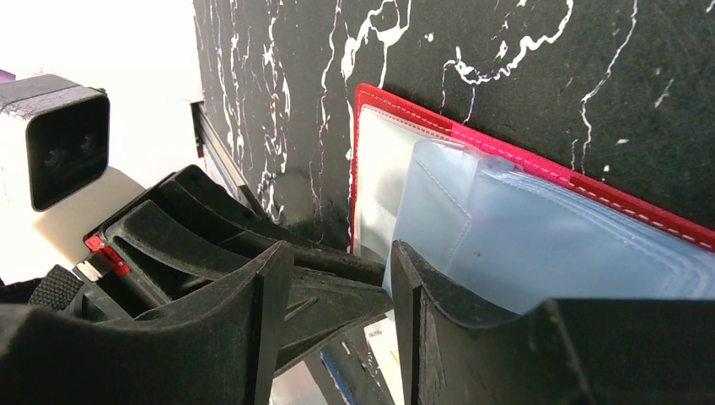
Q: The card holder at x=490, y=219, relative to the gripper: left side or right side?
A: Looks like right.
